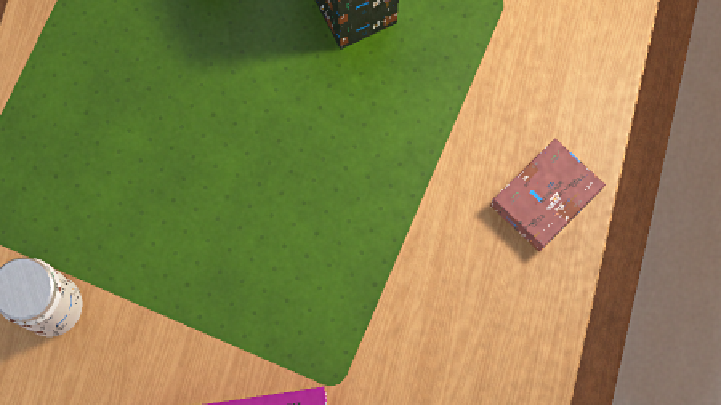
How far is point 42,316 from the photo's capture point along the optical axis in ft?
3.539

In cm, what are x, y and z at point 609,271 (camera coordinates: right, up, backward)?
(38.7, -10.8, -188.3)

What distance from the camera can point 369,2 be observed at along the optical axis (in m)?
1.155

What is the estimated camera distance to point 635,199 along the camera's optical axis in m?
1.910

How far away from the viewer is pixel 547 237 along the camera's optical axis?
1.162 m

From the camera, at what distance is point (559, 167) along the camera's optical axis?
1.179 m

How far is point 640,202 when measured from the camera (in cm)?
190.9

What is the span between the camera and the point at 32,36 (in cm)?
124.3

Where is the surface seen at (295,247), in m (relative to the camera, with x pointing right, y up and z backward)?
(-0.065, -0.045, -1.189)

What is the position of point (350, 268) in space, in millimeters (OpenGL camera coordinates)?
(-10, -65, -1184)

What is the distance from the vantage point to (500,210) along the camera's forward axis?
3.878 ft

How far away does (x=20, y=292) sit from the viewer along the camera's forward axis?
1.067 m
